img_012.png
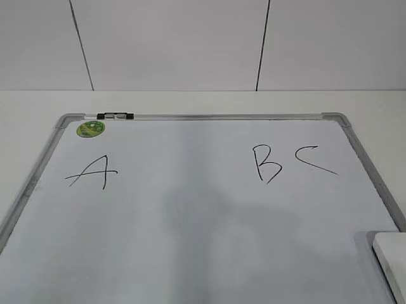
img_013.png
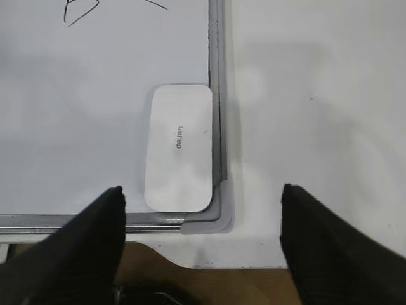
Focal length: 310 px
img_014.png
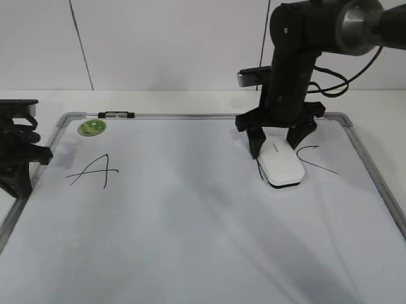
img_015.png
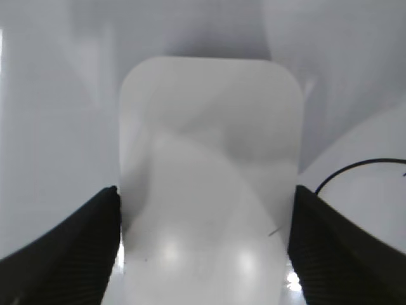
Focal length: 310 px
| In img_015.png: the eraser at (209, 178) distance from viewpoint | 112 millimetres. |
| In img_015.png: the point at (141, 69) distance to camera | 104 millimetres. |
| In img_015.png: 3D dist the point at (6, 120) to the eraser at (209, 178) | 91 millimetres. |
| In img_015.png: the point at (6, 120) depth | 132 millimetres. |
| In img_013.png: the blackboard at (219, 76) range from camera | 356 millimetres. |
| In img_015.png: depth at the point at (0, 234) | 152 millimetres. |
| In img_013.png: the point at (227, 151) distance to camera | 331 millimetres. |
